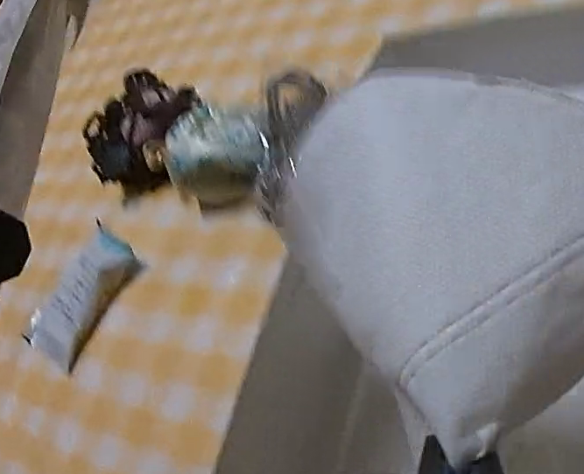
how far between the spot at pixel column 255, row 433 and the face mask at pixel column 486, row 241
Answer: 6.9in
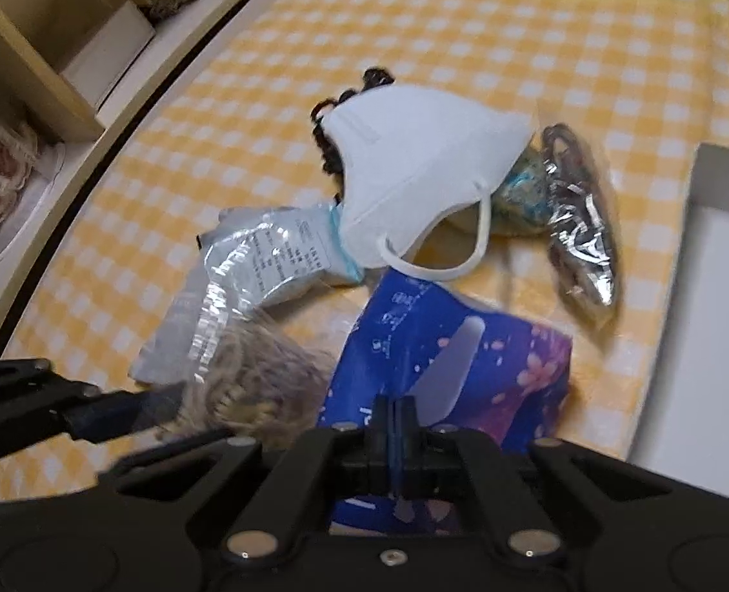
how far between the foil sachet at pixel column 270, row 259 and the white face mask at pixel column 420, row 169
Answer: 4.2in
